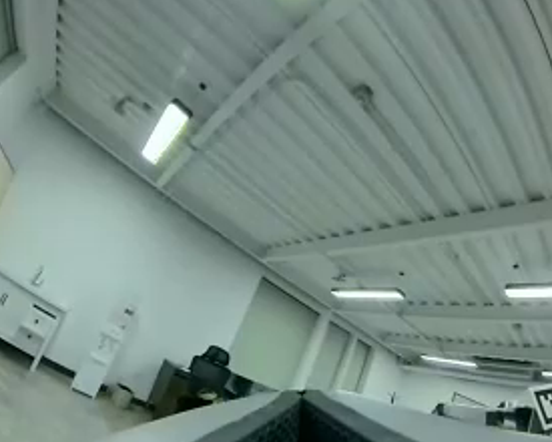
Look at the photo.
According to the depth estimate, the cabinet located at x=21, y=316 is 273cm from the camera.
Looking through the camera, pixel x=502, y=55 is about 131cm away.
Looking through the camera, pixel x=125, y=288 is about 388cm away.
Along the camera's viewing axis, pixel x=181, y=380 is 333cm out.
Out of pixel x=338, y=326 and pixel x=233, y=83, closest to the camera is pixel x=233, y=83.
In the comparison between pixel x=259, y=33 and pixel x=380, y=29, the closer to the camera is pixel x=380, y=29.
